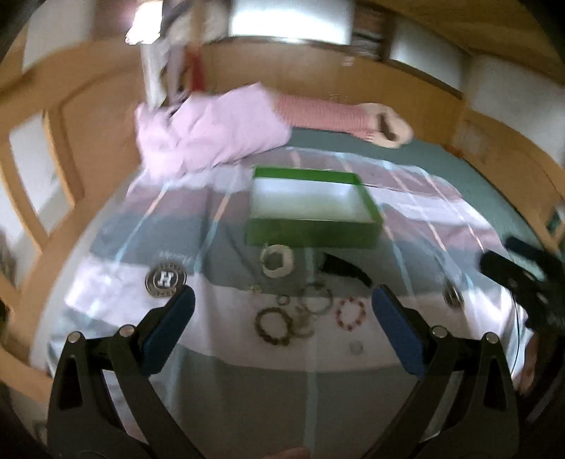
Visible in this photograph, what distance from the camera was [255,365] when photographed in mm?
253

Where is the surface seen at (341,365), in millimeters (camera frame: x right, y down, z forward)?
(85, 206, 259)

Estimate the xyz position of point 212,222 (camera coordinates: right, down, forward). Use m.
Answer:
(-0.153, -0.005, 0.460)

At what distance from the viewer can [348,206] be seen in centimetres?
55.3

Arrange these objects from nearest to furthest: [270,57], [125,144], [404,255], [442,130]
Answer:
[404,255]
[125,144]
[270,57]
[442,130]

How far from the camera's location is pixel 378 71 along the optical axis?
100.7cm

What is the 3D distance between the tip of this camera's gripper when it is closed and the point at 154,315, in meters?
0.078

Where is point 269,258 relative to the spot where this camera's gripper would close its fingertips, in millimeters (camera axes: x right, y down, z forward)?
(-23, 28, 258)

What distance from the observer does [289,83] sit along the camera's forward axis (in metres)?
1.082

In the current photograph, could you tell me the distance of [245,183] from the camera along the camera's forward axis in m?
0.589

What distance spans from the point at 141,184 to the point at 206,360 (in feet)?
1.757

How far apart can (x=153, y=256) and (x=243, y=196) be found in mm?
265

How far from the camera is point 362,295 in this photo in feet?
1.168

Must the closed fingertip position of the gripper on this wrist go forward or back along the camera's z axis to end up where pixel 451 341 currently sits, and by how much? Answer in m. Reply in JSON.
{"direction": "back", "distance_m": 0.077}

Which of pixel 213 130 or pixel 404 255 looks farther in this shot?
pixel 213 130

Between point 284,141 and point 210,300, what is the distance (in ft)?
2.115

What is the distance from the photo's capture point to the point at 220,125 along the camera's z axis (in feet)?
2.040

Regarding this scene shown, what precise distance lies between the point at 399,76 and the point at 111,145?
1.549m

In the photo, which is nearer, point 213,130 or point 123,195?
point 123,195

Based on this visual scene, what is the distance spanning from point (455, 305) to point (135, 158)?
3.114 feet

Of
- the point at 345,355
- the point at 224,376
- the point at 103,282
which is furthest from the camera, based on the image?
the point at 103,282

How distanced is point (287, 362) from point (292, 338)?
0.041 metres

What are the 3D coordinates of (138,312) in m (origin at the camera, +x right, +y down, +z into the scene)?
(-0.239, 0.146, 0.279)

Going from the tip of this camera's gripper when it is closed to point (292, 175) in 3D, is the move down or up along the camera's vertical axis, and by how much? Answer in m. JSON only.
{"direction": "up", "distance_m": 0.159}

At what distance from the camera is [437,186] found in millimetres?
719

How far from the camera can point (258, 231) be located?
400 mm
